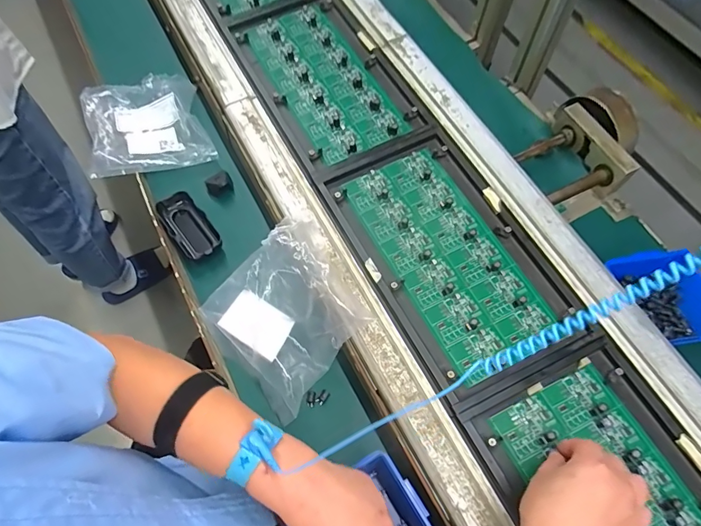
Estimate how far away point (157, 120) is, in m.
0.63
